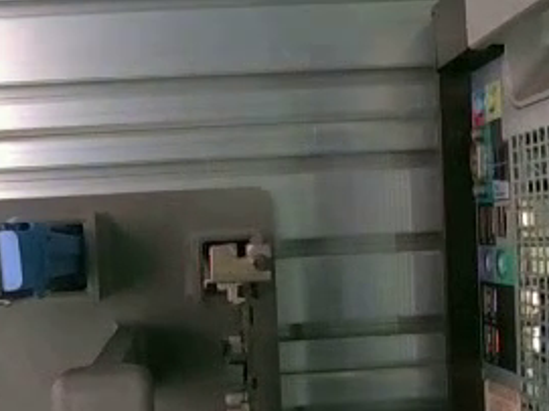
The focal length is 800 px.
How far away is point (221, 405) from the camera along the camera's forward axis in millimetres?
369

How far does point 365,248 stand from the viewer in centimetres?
38.5

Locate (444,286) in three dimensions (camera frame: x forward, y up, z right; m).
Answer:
(0.374, -0.038, 0.078)

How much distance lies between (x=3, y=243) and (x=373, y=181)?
0.217m

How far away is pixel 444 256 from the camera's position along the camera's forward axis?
0.374m

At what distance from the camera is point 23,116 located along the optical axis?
1.218ft

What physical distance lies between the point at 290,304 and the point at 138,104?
0.391 feet

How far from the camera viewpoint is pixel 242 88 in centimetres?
38.2

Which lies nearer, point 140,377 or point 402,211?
point 140,377

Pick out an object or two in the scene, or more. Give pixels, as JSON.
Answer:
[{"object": "gpu", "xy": [229, 355]}]

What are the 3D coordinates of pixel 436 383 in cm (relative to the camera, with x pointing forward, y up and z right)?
(38.7, -8.6, 7.8)

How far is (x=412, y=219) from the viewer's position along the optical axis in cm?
38.8

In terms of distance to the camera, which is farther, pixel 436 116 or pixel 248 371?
pixel 436 116

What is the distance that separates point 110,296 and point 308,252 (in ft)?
0.315

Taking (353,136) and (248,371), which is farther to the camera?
(353,136)

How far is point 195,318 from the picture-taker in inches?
14.55

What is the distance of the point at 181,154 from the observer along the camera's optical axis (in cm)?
37.8

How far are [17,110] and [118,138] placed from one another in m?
0.049
